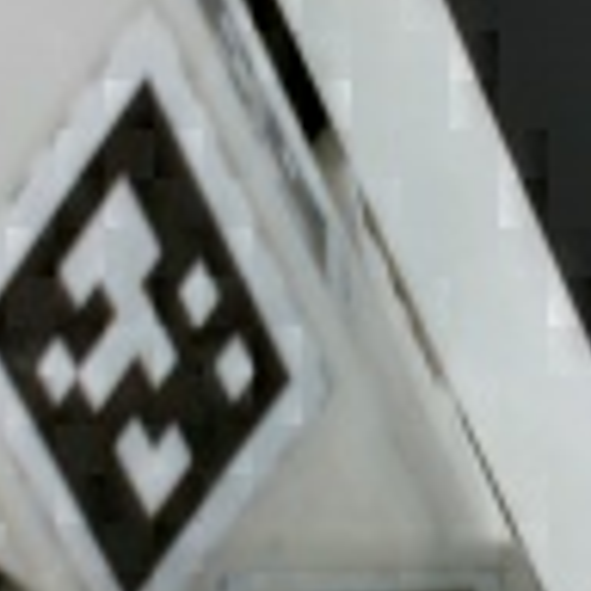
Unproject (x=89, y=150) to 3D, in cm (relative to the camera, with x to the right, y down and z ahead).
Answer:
(-1.9, -0.7, 8.9)

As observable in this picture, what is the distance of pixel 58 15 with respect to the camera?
8.7cm

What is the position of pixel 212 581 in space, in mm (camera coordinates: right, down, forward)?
(-8, 15, 92)

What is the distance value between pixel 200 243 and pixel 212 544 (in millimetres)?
17

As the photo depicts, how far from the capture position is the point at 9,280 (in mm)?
90

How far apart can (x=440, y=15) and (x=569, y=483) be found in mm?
52

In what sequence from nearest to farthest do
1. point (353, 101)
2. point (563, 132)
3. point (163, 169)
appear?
point (163, 169)
point (353, 101)
point (563, 132)

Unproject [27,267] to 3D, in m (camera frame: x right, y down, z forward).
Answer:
(-0.025, -0.001, 0.090)

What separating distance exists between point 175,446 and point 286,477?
1.1 centimetres

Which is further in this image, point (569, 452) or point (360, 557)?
point (569, 452)

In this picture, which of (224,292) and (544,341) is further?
(544,341)

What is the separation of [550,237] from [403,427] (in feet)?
0.32

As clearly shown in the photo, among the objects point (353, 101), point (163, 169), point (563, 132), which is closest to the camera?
point (163, 169)

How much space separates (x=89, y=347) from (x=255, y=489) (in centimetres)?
1.7

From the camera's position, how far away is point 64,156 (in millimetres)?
89

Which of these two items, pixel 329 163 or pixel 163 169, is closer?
pixel 163 169

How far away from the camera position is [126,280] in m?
0.09

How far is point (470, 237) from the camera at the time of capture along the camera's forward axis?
0.17 m

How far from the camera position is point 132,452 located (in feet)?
0.30

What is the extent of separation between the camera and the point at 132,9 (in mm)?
87

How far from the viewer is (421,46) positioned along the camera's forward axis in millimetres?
160

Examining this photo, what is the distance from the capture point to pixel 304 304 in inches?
3.59

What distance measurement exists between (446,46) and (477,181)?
14mm
